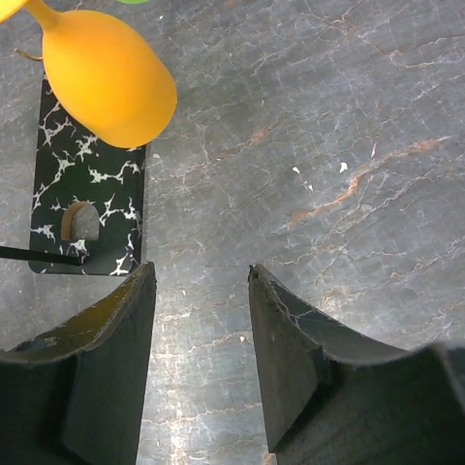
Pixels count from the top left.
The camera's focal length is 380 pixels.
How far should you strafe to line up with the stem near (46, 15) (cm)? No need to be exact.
Approximately 9 centimeters to the left.
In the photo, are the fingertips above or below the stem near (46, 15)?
In the photo, the fingertips are below the stem near (46, 15).
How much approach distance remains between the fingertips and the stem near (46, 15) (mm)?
About 148 millimeters along the axis.
